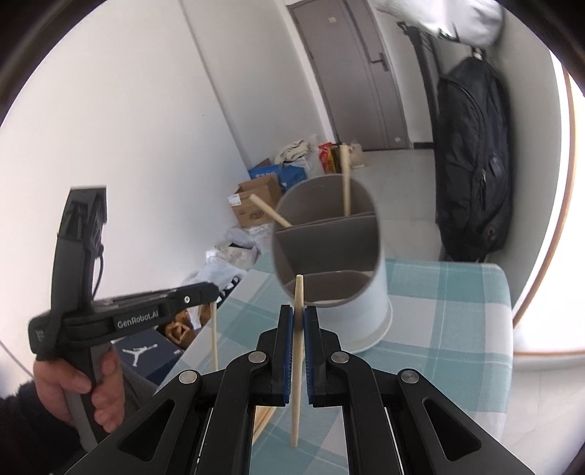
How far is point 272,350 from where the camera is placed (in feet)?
0.27

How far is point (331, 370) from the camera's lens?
2.70 inches

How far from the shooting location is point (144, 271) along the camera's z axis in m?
0.86

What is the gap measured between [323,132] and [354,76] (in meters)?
0.74

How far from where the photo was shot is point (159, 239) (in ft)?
3.01

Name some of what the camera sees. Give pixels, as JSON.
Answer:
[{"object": "holder", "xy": [340, 270]}, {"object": "single chopstick", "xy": [297, 362]}]

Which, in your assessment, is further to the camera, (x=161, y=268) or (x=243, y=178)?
(x=243, y=178)

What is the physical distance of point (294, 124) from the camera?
177.3cm

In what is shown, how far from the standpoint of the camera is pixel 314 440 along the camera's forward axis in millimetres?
173

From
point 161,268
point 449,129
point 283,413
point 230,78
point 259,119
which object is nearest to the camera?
point 283,413

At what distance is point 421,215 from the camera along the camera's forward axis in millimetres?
1072

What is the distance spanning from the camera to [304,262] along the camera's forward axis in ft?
0.81

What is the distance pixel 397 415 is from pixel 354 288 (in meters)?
0.15

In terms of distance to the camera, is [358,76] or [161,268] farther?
[358,76]

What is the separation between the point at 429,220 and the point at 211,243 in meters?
1.18

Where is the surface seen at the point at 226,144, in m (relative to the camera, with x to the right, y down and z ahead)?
(-0.431, -0.648, 1.182)

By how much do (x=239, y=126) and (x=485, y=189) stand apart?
140.8 cm

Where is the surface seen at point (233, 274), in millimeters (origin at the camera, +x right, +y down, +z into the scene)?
(-291, 96, 958)
